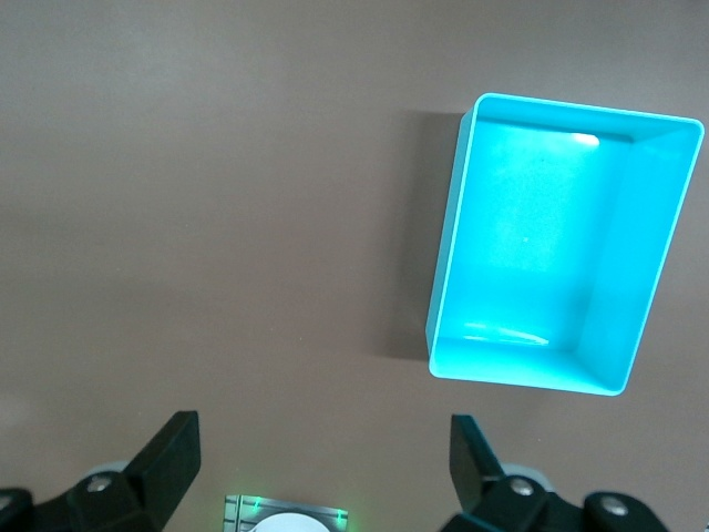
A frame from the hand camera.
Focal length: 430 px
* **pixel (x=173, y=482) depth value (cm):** 13
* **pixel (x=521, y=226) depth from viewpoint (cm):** 57
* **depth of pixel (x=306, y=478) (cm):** 67
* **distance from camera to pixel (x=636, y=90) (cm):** 53
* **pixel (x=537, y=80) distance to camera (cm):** 52
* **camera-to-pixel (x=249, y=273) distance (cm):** 59
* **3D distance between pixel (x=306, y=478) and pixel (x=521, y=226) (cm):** 50
